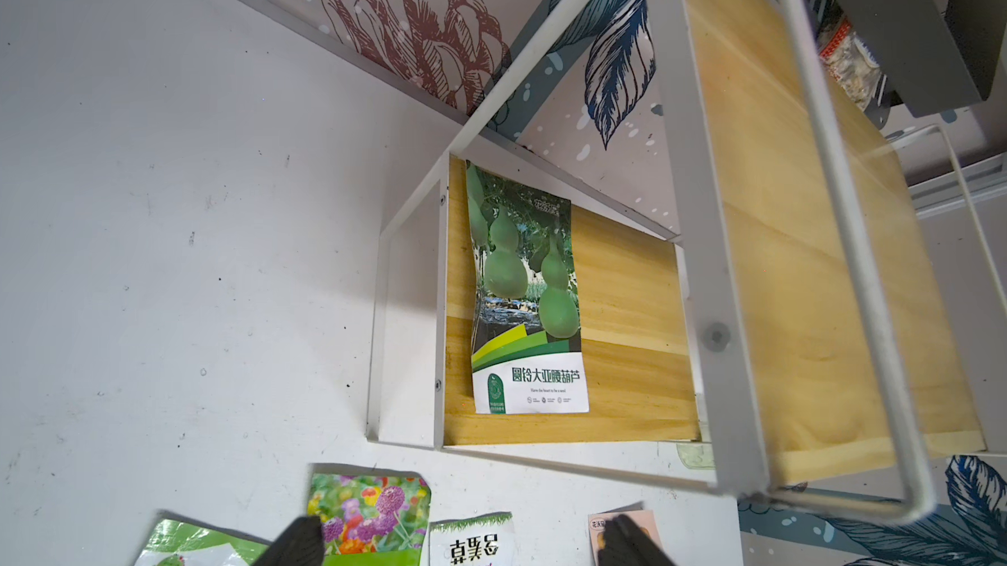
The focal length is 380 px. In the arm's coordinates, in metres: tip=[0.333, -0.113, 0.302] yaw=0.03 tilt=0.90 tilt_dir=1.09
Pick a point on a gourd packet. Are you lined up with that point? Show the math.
Gourd packet: pixel (525, 301)
Spot straight below the gripper: (290, 461)
Gap right in the picture: about 0.130 m
Gap up in the picture: about 0.112 m
Picture right, in the arm's axes = (cos(yaw), sin(yaw)) = (cos(0.03), sin(0.03)) = (1.000, 0.030)
Picture up, in the arm's axes = (-sin(yaw), cos(yaw)) = (-0.030, 1.000)
Move = gap right * picture right + gap up * picture up = 0.130 * (1.000, 0.030) + 0.112 * (-0.030, 1.000) = (0.127, 0.116) m
Target = tip + move = (0.333, -0.113) + (0.127, 0.116) = (0.460, 0.003) m
Distance to move = sqrt(0.127^2 + 0.116^2) = 0.172 m
Lined up (within 0.02 m)? 0.172 >= 0.02, so no
